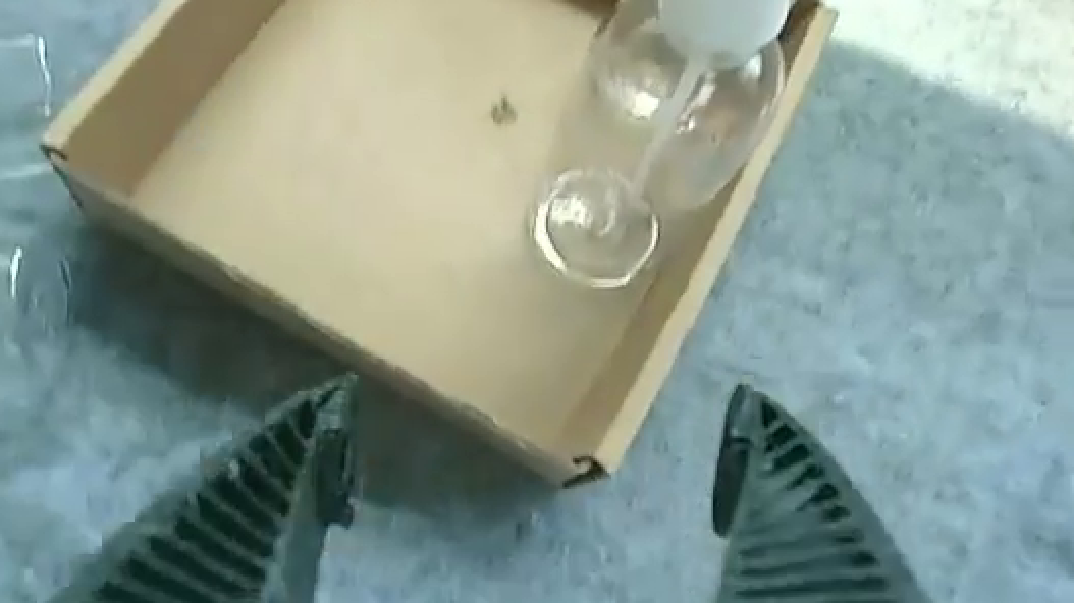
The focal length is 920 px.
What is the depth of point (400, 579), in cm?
22.4
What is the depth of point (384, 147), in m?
0.268
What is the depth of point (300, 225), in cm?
25.5
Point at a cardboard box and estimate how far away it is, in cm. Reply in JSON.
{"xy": [320, 127], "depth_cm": 26.8}
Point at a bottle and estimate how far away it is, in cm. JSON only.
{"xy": [679, 86], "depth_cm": 17.9}
